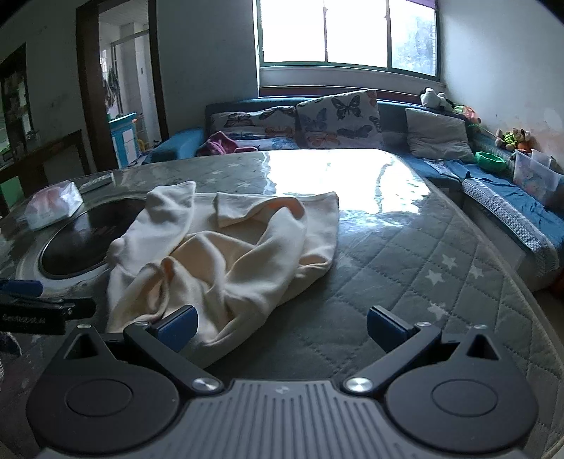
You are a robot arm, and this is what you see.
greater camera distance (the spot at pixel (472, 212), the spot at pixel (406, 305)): the spot at pixel (472, 212)
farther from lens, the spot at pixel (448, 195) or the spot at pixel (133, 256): the spot at pixel (448, 195)
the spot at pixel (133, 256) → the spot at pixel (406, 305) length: 288 mm
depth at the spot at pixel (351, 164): 521 mm
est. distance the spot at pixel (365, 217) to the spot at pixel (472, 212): 1418 mm
